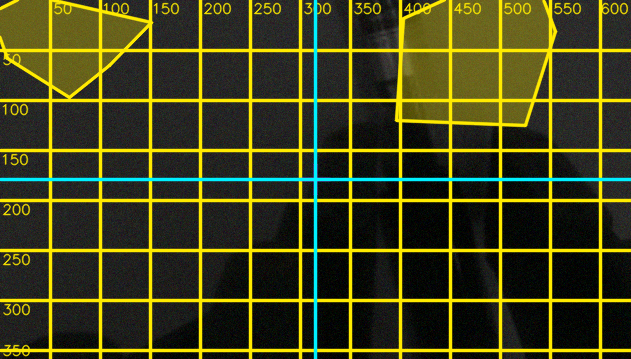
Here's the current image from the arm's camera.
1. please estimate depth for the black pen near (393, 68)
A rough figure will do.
4 inches.
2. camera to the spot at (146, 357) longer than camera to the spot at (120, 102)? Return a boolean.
False
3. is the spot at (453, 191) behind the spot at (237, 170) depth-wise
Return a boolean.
False
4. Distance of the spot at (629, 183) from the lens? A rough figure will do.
4 inches.
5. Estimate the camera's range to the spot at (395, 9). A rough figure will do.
4 inches.
